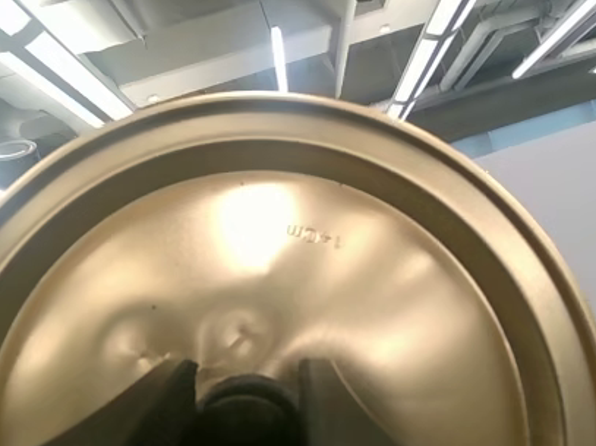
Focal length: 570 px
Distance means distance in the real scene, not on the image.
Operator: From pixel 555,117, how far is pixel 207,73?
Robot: That's roughly 327 cm.
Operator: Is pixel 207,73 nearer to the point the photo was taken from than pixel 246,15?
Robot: no
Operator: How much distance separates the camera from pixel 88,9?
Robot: Estimated at 242 cm.
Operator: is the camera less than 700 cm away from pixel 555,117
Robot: yes
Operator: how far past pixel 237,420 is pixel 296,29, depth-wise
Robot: Just about 346 cm.
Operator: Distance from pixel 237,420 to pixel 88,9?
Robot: Estimated: 264 cm.
